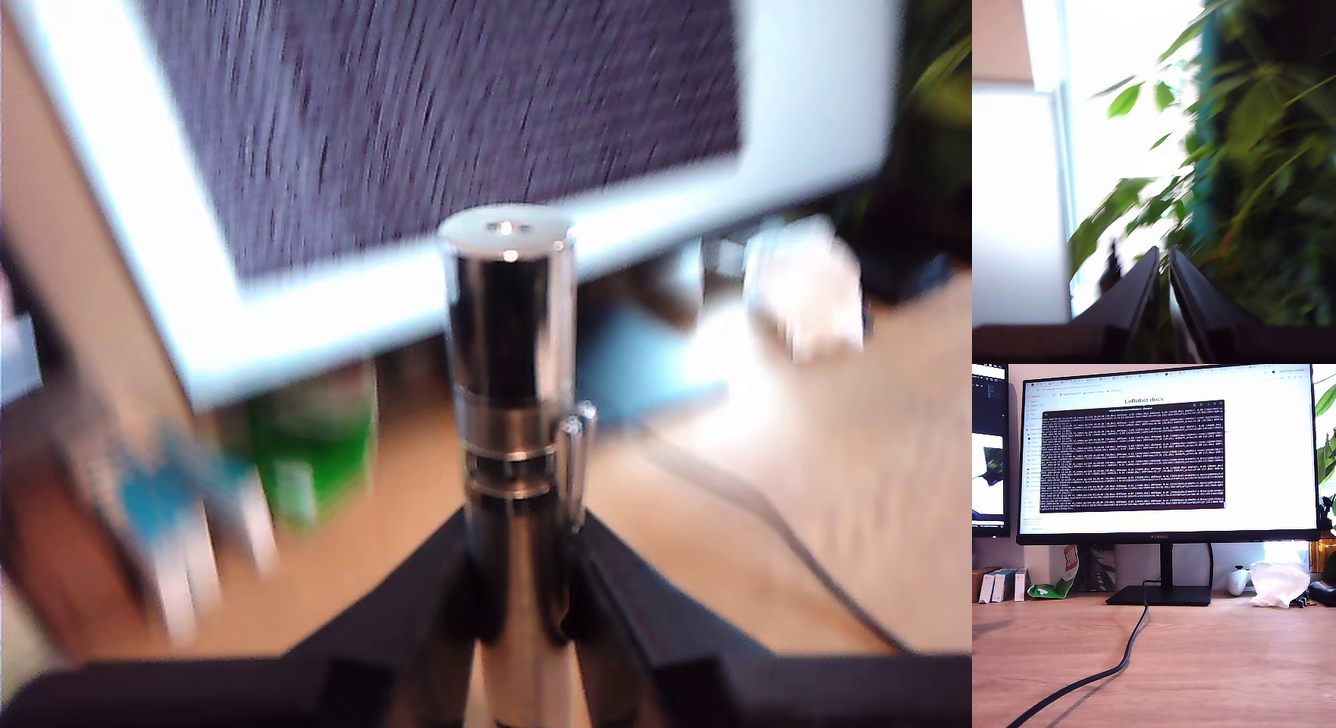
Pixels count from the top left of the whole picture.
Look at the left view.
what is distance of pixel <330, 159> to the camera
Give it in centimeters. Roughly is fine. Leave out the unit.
36

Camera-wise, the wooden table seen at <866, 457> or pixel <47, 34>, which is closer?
pixel <47, 34>

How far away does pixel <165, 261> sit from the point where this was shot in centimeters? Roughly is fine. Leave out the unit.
35

